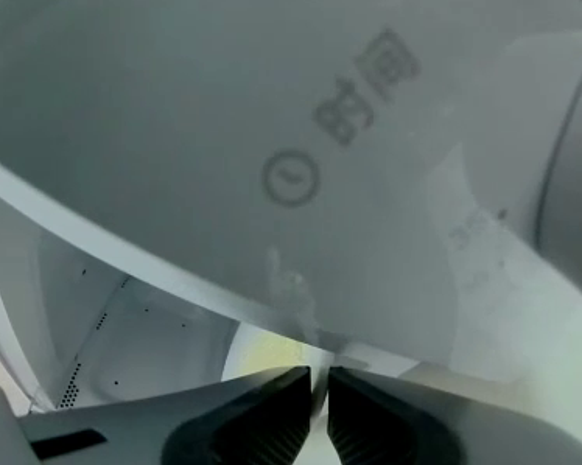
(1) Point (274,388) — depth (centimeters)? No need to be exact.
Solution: about 8 centimeters
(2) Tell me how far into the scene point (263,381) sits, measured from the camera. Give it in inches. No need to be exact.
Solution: about 3 inches
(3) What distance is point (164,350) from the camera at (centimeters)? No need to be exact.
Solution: about 31 centimeters
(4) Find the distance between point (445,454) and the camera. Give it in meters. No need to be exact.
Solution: about 0.04 meters
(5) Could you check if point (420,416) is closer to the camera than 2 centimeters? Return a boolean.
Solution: false
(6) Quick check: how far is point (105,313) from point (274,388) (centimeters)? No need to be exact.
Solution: about 34 centimeters
